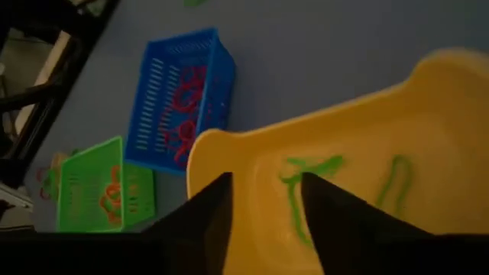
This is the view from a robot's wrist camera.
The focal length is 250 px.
hand lateral shift for the green basket seen at 87,167 (centimeters; positive means right): -25.6
the yellow smooth-walled plastic basket seen at 418,121 separation from fingertips (centimeters): 14.9
the blue basket seen at 191,50 relative to gripper (centimeters; positive means right and up and forward): [-7.7, 5.0, 21.5]
the green basket seen at 87,167 distance along gripper axis (centimeters): 24.2
